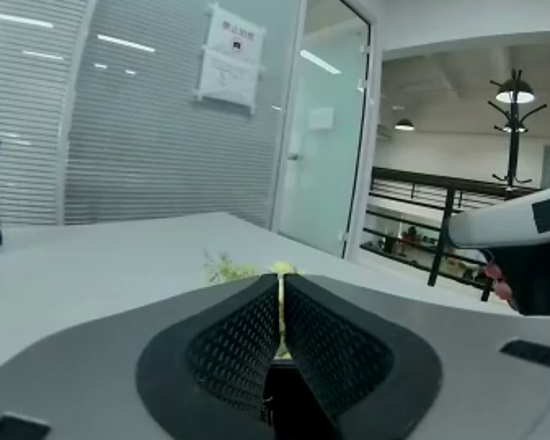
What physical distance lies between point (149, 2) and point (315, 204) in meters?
1.933

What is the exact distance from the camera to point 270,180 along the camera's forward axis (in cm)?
144.2

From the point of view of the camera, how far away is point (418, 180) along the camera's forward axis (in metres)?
2.004

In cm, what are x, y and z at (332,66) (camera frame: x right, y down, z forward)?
(50.9, -132.6, 182.5)

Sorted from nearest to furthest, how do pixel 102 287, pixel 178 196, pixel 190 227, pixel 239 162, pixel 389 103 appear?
pixel 102 287, pixel 190 227, pixel 178 196, pixel 239 162, pixel 389 103

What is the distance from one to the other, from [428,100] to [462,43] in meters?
2.952

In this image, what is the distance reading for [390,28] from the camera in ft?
5.656

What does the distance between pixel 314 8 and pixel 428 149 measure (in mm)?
3831

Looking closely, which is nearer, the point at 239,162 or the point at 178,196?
the point at 178,196

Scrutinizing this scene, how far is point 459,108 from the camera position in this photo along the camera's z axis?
140.83 inches

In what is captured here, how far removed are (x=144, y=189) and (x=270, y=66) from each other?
3.074 ft

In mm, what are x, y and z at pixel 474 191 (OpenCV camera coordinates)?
(1561, -141, 1628)

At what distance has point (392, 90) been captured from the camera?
4062 millimetres

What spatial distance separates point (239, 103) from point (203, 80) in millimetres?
226

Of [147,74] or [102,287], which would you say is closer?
[102,287]

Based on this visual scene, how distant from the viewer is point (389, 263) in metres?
2.541

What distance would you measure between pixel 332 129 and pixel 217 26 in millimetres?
1372

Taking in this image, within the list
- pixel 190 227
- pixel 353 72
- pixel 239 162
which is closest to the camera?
pixel 190 227

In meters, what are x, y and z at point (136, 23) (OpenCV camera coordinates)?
(-0.599, -0.777, 0.728)

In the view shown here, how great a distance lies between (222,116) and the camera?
1.125 m

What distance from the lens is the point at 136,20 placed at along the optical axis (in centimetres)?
72.1

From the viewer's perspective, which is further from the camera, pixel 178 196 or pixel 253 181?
pixel 253 181

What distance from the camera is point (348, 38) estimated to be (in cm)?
174.1
